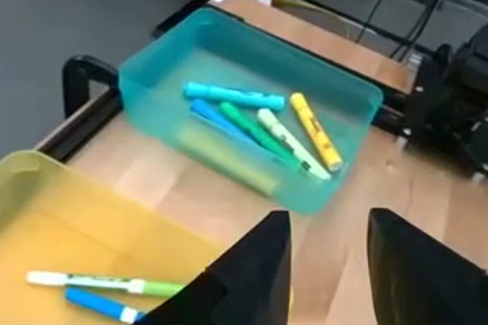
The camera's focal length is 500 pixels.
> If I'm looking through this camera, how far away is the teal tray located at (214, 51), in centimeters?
66.2
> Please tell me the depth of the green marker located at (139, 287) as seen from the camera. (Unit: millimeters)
410
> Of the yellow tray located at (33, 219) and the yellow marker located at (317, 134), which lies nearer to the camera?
yellow tray
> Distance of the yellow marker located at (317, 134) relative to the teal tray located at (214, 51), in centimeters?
18.6
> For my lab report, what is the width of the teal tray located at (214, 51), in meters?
0.269
